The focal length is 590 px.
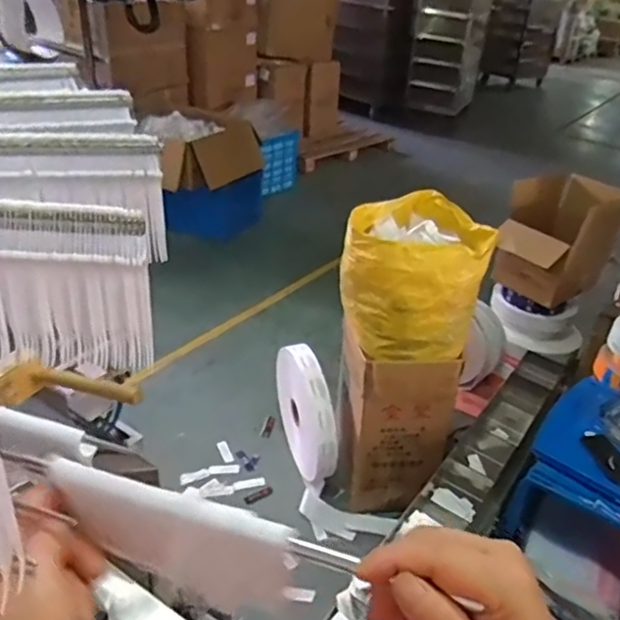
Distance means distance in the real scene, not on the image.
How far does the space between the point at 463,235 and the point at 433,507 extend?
718 mm

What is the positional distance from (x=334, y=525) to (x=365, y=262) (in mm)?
789

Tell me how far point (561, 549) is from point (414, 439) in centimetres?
44.5

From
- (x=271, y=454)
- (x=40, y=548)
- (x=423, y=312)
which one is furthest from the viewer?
(x=271, y=454)

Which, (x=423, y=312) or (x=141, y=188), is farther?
(x=423, y=312)

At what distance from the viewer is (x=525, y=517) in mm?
1403

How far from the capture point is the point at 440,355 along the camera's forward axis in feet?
4.682

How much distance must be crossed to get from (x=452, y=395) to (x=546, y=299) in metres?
0.912

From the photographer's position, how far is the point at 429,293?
53.56 inches

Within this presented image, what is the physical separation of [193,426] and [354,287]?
876 millimetres

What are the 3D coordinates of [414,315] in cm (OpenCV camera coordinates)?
(25.4, 1.4, 138.8)

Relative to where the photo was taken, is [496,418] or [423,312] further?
[496,418]

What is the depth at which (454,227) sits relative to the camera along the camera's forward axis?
161.4cm

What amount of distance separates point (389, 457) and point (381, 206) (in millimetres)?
692

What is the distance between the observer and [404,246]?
1.311 m

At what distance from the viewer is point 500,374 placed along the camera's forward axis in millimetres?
2173

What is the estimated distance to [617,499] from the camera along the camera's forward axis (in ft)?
4.209

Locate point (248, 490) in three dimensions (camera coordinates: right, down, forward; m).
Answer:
(-0.176, 0.536, 1.779)

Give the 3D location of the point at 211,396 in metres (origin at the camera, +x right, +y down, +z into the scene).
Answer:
(-0.340, 0.305, 2.123)

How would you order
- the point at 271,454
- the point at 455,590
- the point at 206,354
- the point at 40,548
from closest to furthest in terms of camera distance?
the point at 455,590, the point at 40,548, the point at 271,454, the point at 206,354

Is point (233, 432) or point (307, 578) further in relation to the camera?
point (233, 432)

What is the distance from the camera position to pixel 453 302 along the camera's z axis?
4.545 feet

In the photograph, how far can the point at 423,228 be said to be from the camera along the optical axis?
1506mm
